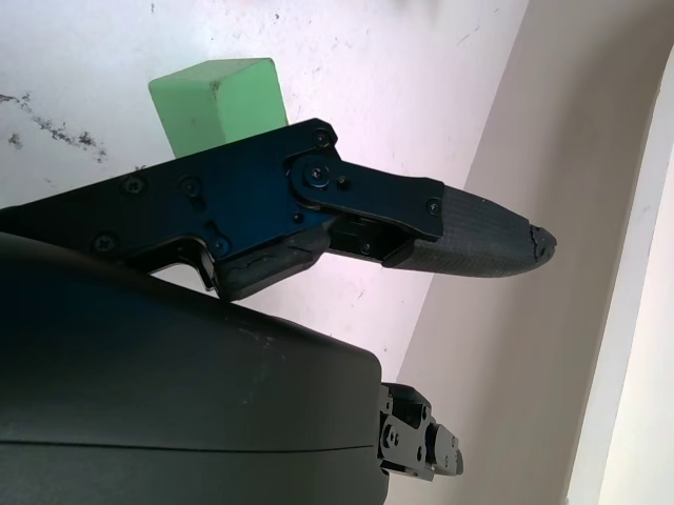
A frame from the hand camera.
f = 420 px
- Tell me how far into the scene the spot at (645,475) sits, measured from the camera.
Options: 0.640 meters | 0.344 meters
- 0.640 meters
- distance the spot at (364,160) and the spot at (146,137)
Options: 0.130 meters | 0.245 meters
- 0.245 meters
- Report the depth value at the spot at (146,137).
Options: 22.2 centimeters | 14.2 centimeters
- 22.2 centimeters
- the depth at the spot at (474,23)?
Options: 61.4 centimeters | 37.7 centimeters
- 61.4 centimeters
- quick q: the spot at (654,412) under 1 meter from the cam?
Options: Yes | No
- Yes
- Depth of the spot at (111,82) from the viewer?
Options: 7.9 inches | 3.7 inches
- 7.9 inches
